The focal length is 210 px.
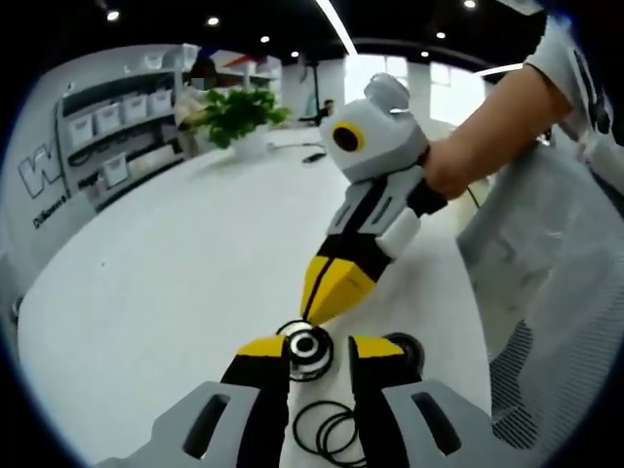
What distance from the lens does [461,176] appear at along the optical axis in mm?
158

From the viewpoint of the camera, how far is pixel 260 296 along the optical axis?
202mm

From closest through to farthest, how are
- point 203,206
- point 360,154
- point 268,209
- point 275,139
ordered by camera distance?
1. point 360,154
2. point 268,209
3. point 203,206
4. point 275,139

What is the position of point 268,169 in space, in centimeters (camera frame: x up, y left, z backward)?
(21.4, 14.3, -58.9)

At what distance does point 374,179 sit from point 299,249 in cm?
13.1

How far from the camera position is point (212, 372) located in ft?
0.431

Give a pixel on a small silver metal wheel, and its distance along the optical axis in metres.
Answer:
(308, 348), 0.137 metres

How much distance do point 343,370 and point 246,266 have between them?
0.537 feet

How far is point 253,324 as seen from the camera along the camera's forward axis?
0.175 m

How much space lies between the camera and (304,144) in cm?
87.5

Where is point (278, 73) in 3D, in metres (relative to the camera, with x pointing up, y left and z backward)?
(3.667, 0.833, -3.434)

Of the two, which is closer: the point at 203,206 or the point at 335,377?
the point at 335,377

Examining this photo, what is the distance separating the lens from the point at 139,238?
1.037ft

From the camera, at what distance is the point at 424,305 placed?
177 mm

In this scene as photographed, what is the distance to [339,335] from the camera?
0.163m

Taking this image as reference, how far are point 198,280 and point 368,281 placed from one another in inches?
7.92

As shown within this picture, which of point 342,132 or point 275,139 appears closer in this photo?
point 342,132

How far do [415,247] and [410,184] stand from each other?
144 mm
